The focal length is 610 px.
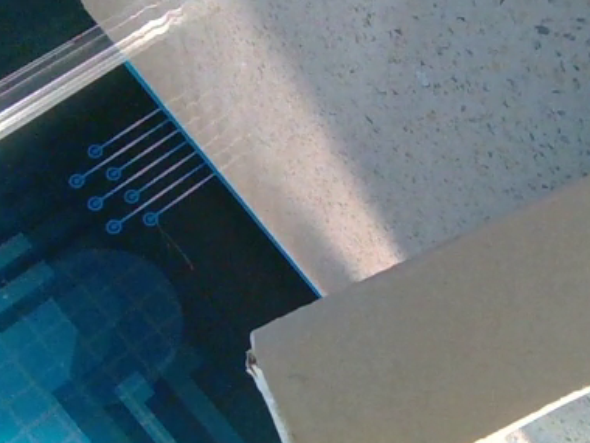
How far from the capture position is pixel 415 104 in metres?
0.259

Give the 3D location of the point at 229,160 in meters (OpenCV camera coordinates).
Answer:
(-0.065, -0.060, 0.634)

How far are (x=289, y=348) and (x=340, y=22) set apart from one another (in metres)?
0.209

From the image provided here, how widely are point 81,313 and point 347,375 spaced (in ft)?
2.288

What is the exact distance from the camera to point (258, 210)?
2.197ft

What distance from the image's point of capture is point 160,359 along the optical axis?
72.1 centimetres

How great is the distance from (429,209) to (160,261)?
504mm

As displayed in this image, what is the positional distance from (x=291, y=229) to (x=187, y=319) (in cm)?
21.6

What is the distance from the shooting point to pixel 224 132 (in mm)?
575

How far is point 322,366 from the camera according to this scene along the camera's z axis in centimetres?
8.7

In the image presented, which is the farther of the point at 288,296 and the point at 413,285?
the point at 288,296

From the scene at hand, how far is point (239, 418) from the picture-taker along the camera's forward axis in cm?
70.8

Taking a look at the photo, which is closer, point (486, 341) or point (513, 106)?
point (486, 341)

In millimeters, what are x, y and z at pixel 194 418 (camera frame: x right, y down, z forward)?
(-115, 228, 705)

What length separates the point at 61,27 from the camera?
0.756 m

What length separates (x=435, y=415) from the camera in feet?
0.266

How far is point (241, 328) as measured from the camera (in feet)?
2.422

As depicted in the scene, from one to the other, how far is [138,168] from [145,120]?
0.213 ft

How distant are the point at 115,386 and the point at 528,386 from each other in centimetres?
69.2

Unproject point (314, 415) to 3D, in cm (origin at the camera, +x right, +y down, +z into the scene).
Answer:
(0.3, 2.7, 8.3)

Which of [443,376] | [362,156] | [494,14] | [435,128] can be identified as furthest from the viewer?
[362,156]

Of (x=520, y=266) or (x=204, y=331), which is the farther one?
(x=204, y=331)

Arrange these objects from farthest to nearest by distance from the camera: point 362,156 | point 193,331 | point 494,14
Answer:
point 193,331
point 362,156
point 494,14
